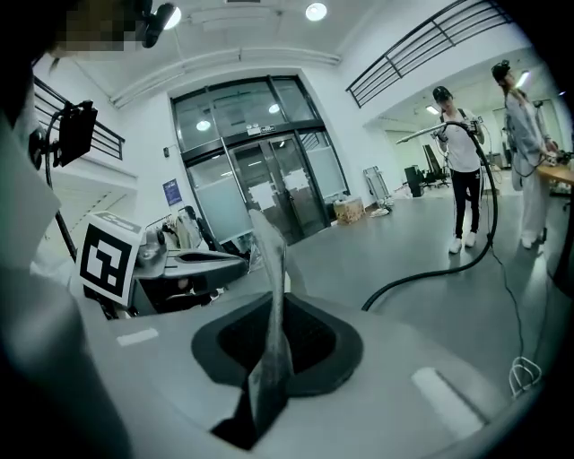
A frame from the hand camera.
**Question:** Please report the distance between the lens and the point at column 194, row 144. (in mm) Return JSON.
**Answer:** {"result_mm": 2361}

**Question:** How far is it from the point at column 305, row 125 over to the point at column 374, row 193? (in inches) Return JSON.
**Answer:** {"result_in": 96}

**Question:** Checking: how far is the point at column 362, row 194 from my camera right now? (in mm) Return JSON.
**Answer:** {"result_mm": 3118}

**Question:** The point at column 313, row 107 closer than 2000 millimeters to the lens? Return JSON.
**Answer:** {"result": false}

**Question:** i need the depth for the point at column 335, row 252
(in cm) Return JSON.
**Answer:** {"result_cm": 198}

